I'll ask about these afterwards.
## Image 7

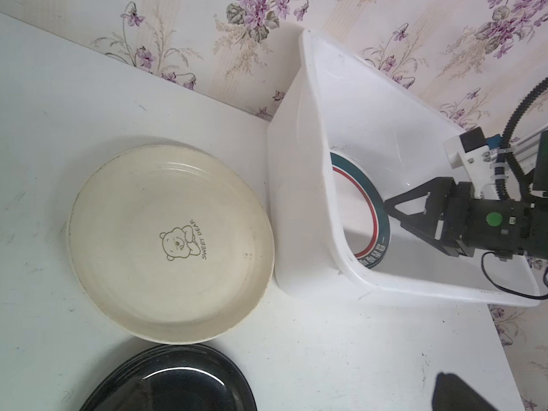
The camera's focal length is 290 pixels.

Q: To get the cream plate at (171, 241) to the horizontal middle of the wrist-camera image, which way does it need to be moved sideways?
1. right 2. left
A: 1. right
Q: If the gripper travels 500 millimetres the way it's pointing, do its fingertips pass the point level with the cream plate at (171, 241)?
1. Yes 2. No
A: 1. Yes
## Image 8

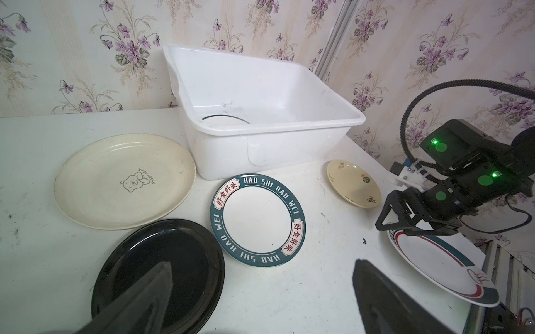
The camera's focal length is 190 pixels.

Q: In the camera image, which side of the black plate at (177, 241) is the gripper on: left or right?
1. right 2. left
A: 1. right
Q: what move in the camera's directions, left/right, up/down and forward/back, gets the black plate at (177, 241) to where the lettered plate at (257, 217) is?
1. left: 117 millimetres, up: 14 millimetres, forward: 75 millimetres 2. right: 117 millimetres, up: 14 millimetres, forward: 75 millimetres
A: 2. right: 117 millimetres, up: 14 millimetres, forward: 75 millimetres
